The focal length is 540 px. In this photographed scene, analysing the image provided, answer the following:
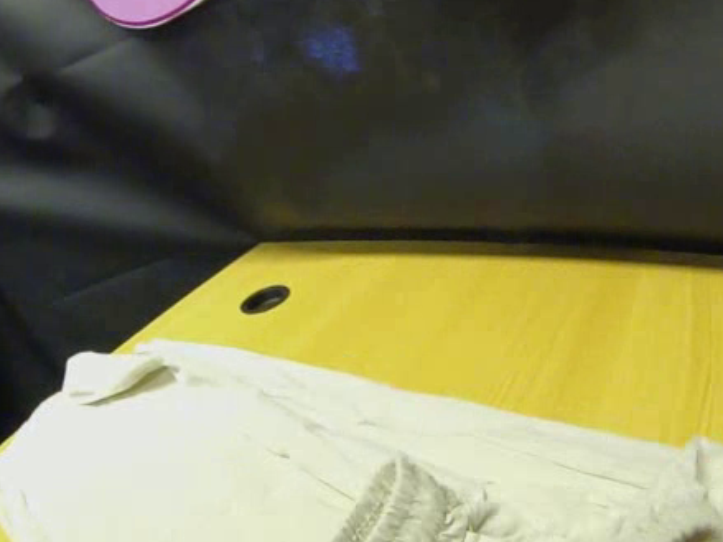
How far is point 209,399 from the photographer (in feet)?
1.273

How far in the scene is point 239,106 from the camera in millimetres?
500

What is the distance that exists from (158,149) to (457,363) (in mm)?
439

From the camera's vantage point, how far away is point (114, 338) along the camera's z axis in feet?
2.386

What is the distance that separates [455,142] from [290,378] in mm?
254

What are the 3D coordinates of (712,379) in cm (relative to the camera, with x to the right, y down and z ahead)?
(21.7, 6.6, 27.0)

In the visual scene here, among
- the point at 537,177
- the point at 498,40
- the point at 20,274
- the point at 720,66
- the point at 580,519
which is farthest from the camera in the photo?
the point at 20,274

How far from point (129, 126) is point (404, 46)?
1.119ft

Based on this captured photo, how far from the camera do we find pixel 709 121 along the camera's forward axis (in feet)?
1.001

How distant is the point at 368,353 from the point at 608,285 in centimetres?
20.4

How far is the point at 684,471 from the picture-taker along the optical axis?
0.205 m

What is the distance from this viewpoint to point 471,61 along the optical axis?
37.6cm

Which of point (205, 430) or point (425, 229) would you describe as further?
point (425, 229)

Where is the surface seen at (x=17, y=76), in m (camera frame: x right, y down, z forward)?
(-0.414, -0.294, 0.511)

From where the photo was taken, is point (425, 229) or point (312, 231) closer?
point (425, 229)

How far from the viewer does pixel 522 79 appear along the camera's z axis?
0.366 m

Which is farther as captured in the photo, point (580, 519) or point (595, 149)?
point (595, 149)

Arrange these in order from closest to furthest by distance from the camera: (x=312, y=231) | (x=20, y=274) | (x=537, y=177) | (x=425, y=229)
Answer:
(x=537, y=177)
(x=425, y=229)
(x=312, y=231)
(x=20, y=274)

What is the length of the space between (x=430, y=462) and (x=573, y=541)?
0.102m

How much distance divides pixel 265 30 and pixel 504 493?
0.454 metres

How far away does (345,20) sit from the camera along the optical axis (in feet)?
1.308

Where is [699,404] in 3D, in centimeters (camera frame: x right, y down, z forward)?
(19.9, 8.0, 25.6)

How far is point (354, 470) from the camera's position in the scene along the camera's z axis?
0.944 ft
